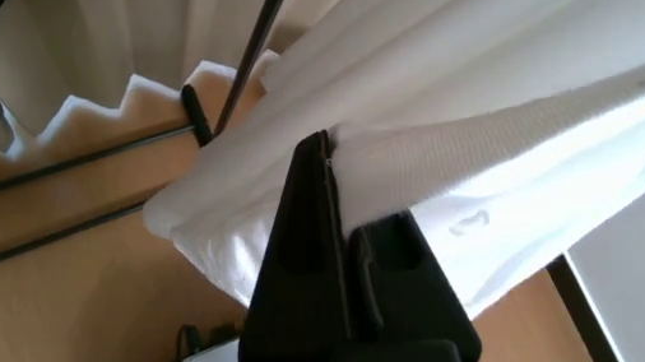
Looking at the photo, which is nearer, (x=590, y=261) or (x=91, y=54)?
(x=91, y=54)

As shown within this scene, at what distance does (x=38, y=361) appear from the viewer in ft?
3.062

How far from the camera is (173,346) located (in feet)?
3.425

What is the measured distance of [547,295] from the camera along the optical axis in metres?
1.556

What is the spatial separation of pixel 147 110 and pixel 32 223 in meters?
0.415

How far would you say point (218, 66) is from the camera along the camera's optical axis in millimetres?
1215

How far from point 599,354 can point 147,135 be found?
1.644 m

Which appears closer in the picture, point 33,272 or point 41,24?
point 41,24

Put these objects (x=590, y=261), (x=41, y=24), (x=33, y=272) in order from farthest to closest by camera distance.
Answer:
(x=590, y=261) > (x=33, y=272) > (x=41, y=24)

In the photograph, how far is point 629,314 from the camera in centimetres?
137.2

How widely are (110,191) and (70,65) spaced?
358mm

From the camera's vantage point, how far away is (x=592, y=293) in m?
1.473

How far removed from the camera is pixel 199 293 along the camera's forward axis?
3.606 feet

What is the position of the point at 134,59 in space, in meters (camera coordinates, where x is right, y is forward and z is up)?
(-0.481, 1.018, 0.311)

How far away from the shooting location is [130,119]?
1140mm

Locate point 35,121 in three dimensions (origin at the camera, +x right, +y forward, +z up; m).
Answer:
(-0.701, 0.963, 0.144)

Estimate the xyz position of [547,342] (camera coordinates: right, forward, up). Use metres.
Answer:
(0.777, 1.496, -0.558)

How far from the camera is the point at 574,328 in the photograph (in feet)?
5.085

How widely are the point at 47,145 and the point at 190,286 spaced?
526mm

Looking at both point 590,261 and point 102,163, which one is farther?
point 590,261

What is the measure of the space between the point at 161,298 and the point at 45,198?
39.0 centimetres

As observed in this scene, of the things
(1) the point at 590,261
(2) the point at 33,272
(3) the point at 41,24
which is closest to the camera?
(3) the point at 41,24

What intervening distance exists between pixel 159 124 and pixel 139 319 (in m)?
0.530
